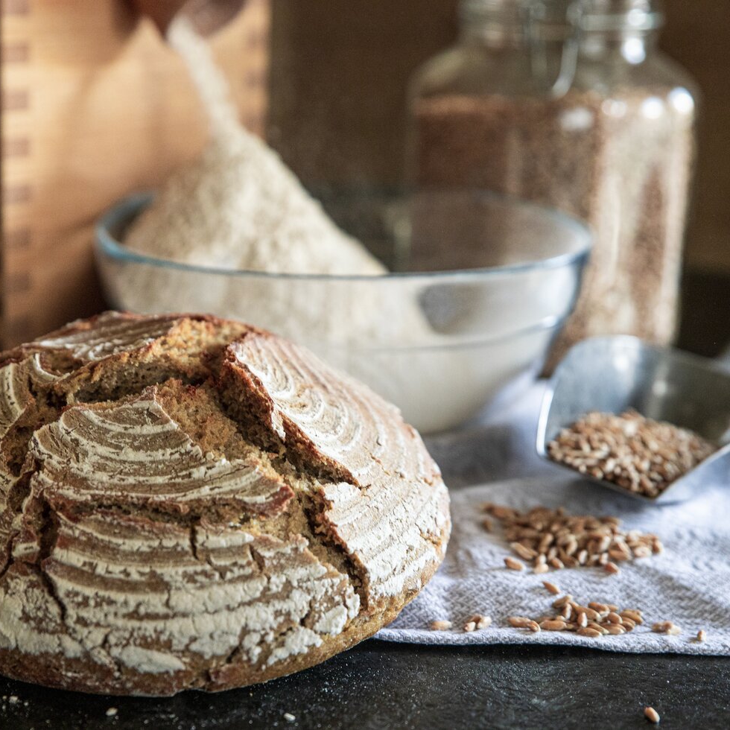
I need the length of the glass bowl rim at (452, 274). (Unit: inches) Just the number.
9.7
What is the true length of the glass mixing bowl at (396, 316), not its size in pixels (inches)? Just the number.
9.1
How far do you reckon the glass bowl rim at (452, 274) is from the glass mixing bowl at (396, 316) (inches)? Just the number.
1.3
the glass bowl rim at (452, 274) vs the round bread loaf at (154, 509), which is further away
glass bowl rim
